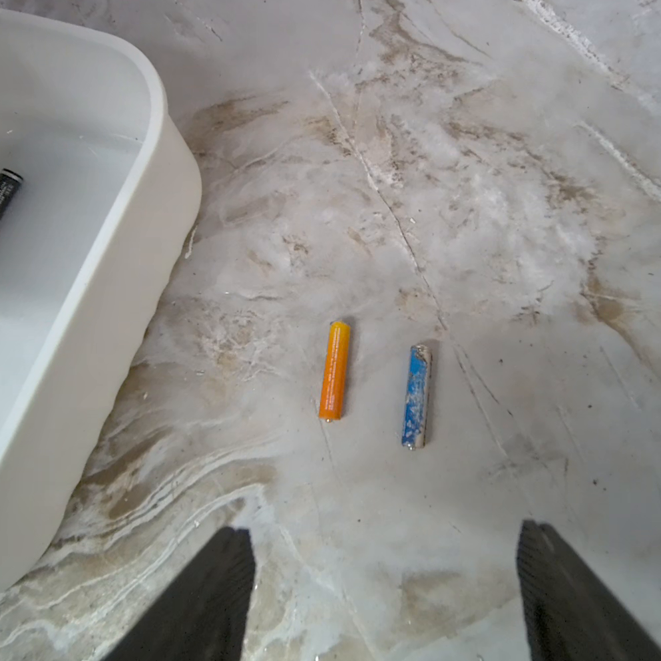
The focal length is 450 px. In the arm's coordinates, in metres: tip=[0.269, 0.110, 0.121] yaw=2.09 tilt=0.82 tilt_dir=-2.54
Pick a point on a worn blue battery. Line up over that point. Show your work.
Worn blue battery: pixel (420, 355)
Where the gripper would land: (409, 508)
Gap right in the picture ≈ 0.006 m
Gap up in the picture ≈ 0.061 m
Picture right, in the arm's axes = (cos(yaw), sin(yaw)) = (cos(2.09), sin(2.09)) = (-0.496, 0.868)
Picture up, in the arm's axes = (-sin(yaw), cos(yaw)) = (-0.868, -0.496)
Move = gap right × picture right + gap up × picture up = 0.006 × (-0.496, 0.868) + 0.061 × (-0.868, -0.496) = (-0.056, -0.025) m
Target = tip + move = (0.269, 0.110) + (-0.056, -0.025) = (0.213, 0.085) m
Distance to move = √((-0.056)² + (-0.025)²) = 0.061 m
Lined up before moving (within 0.02 m)? 0.061 ≥ 0.02, so no
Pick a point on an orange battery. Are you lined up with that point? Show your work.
Orange battery: pixel (340, 333)
Where the gripper would land: (409, 508)
Gap right in the picture ≈ -0.032 m
Gap up in the picture ≈ 0.071 m
Picture right, in the arm's axes = (cos(yaw), sin(yaw)) = (cos(2.09), sin(2.09)) = (-0.496, 0.868)
Picture up, in the arm's axes = (-sin(yaw), cos(yaw)) = (-0.868, -0.496)
Move = gap right × picture right + gap up × picture up = -0.032 × (-0.496, 0.868) + 0.071 × (-0.868, -0.496) = (-0.046, -0.063) m
Target = tip + move = (0.269, 0.110) + (-0.046, -0.063) = (0.223, 0.047) m
Distance to move = √((-0.046)² + (-0.063)²) = 0.078 m
Lined up (within 0.02 m)? 0.078 ≥ 0.02, so no
